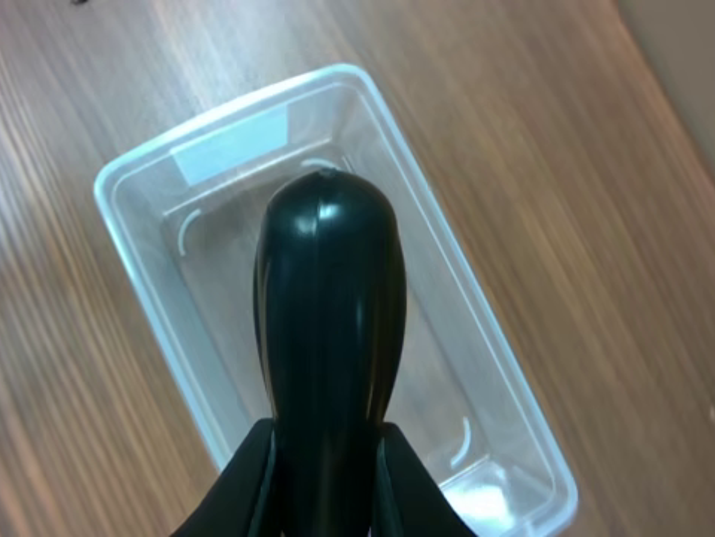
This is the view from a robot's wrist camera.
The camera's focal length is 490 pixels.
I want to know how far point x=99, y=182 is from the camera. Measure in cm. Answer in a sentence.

Point x=99, y=182 lies at roughly 27.3 centimeters from the camera.

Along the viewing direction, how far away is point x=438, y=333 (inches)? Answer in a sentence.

In camera coordinates, point x=438, y=333 has a depth of 15.4 inches.

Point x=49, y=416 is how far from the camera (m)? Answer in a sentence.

The depth of point x=49, y=416 is 0.343 meters.

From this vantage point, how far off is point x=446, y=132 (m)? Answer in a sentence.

Looking through the camera, point x=446, y=132 is about 0.411 meters away.

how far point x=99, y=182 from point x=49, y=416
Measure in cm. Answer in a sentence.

The actual distance between point x=99, y=182 and point x=49, y=416 is close to 19.2 centimeters.

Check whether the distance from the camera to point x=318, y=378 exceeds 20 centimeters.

No.

